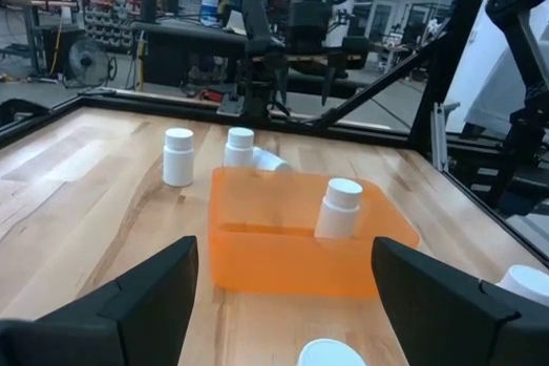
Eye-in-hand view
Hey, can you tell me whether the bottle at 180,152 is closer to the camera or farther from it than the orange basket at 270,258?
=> farther
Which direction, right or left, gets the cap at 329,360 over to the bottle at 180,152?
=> left
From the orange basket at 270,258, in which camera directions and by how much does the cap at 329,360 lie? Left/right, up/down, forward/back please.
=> right: 0.025 meters / down: 0.030 meters / back: 0.111 meters
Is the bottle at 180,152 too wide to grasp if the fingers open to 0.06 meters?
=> no
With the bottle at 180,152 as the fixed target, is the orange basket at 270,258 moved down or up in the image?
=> up
